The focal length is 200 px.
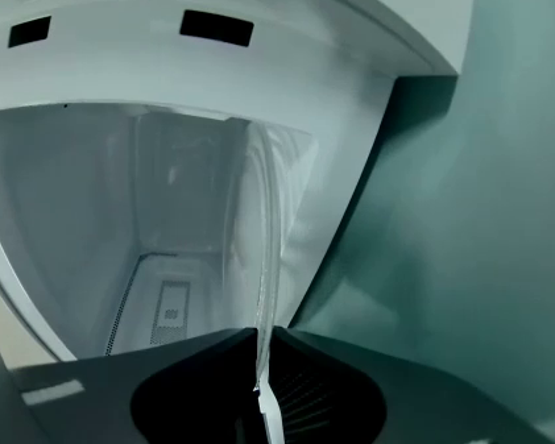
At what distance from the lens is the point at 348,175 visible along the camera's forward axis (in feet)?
0.312

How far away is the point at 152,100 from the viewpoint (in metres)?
0.061

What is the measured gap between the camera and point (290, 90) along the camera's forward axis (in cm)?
7.0

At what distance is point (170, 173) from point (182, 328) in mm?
260

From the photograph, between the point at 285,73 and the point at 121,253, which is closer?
the point at 285,73

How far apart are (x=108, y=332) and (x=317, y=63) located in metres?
0.361

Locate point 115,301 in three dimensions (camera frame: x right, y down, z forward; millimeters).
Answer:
(-254, 122, 245)

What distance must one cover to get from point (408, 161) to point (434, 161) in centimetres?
1.3

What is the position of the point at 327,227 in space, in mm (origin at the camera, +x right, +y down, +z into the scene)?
(28, 3, 109)

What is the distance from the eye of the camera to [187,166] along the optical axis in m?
0.319

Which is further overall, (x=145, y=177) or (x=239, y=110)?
(x=145, y=177)

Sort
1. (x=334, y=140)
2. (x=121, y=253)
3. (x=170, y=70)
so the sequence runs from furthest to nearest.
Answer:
(x=121, y=253)
(x=334, y=140)
(x=170, y=70)

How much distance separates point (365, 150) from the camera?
0.295ft

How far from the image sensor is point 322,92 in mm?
73

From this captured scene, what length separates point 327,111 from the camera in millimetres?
77

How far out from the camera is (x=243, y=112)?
0.071 metres

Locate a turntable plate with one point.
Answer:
[264, 297]

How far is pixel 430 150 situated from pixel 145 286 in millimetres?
401
